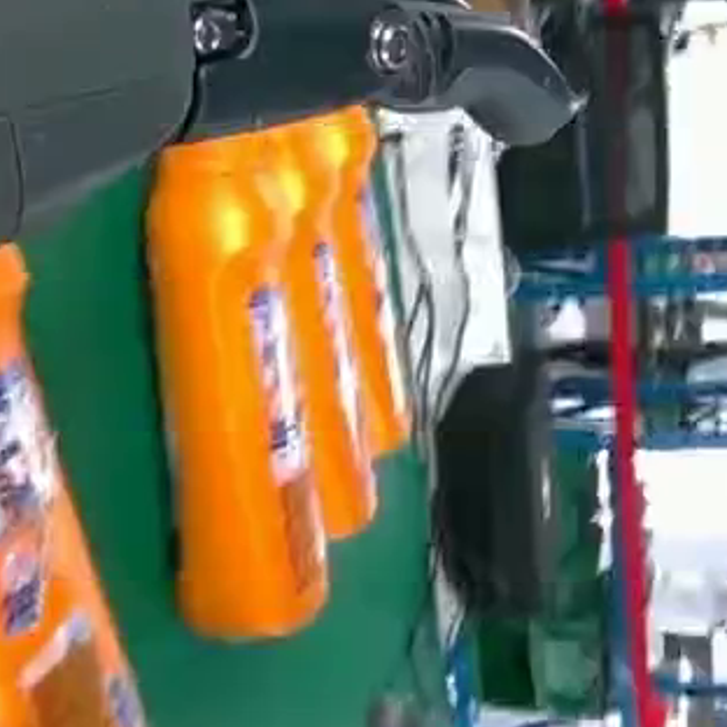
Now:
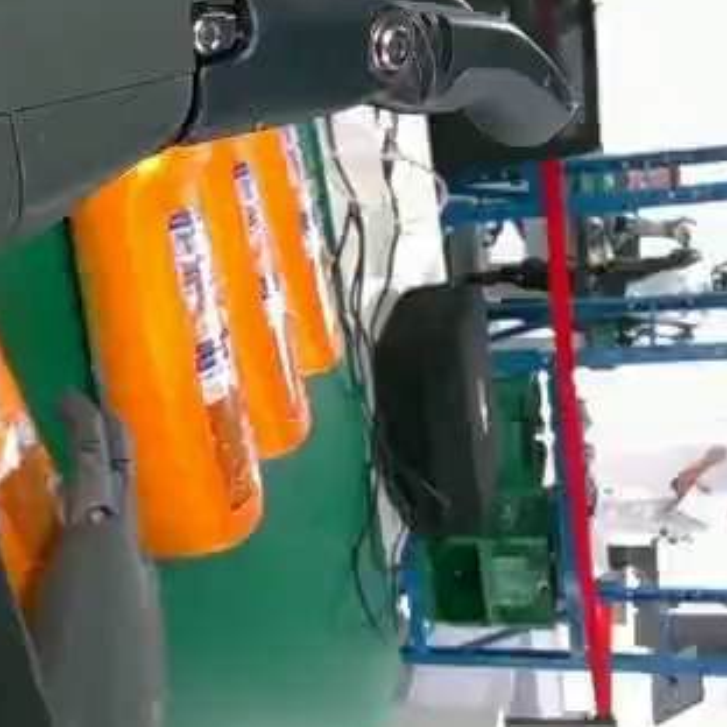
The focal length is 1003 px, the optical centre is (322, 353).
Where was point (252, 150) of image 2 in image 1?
[332, 228]
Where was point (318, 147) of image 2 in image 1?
[392, 224]
